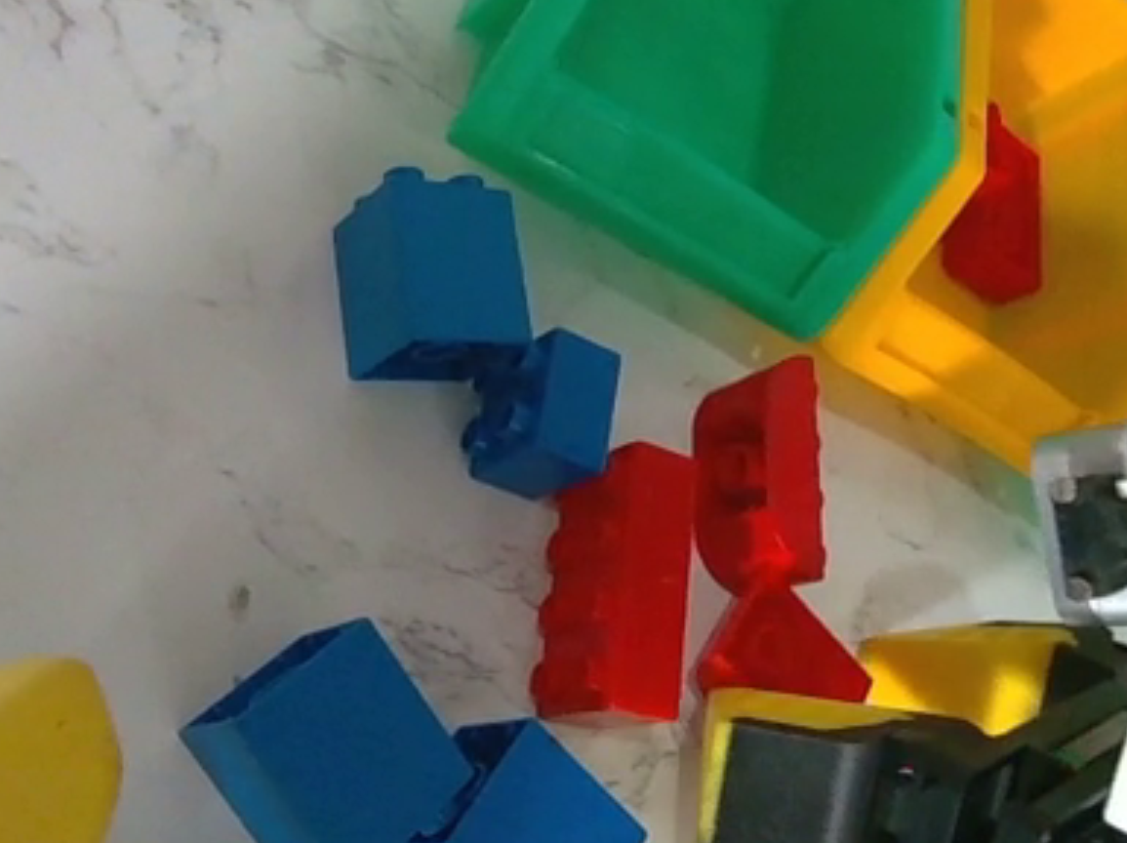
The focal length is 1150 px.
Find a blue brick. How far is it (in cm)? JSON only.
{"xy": [323, 750], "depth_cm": 20.8}
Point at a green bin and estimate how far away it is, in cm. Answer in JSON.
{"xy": [715, 21], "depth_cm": 38.9}
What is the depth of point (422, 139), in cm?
30.1
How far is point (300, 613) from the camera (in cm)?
24.4
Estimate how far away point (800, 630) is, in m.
0.302
